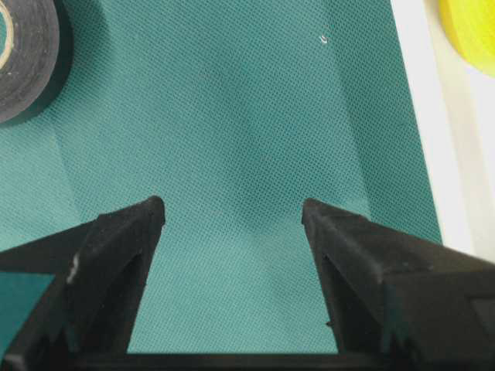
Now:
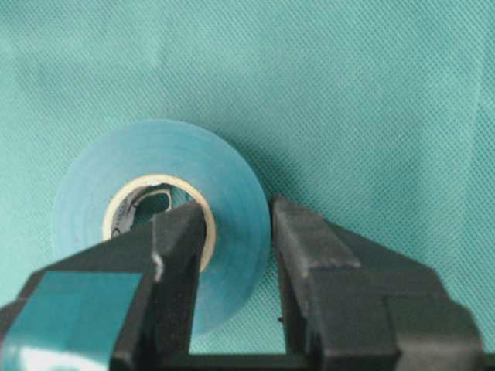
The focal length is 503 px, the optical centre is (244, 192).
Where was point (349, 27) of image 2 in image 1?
out of view
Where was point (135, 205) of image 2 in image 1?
out of view
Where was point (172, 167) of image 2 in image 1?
out of view
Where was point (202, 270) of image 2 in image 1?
moved
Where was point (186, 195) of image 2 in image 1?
out of view
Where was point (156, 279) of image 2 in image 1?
on the gripper
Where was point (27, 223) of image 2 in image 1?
out of view
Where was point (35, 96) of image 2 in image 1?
out of view
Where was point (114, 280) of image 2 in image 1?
on the gripper
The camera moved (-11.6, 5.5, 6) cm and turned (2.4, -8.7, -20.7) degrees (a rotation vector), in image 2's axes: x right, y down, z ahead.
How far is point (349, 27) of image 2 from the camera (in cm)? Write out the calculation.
In image 1: out of view, so can't triangulate
Depth ≈ 16.5 cm
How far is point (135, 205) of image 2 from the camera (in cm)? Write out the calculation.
In image 1: out of view, so can't triangulate
Depth ≈ 16.1 cm
